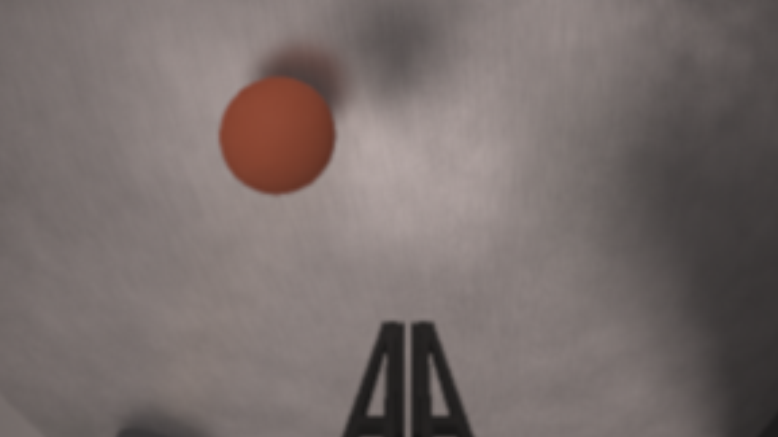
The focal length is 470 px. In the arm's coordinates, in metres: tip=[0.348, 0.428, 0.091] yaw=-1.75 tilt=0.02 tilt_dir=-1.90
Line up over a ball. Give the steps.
Ball: pixel (276, 136)
Going straight down, the gripper lands at: (403, 180)
Offset right in the picture ~ -0.034 m
Offset up in the picture ~ 0.036 m
Picture right, in the arm's axes = (cos(yaw), sin(yaw)) = (cos(-1.75), sin(-1.75)) = (-0.178, -0.984)
Picture up, in the arm's axes = (-sin(yaw), cos(yaw)) = (0.984, -0.178)
Move = offset right * picture right + offset up * picture up = -0.034 * (-0.178, -0.984) + 0.036 * (0.984, -0.178) = (0.041, 0.027) m
Goal = tip + move = (0.348, 0.428) + (0.041, 0.027) = (0.389, 0.455) m
Length of the move = sqrt(0.041**2 + 0.027**2) = 0.049 m
Lined up before the move (within 0.02 m)? 0.049 >= 0.02, so no
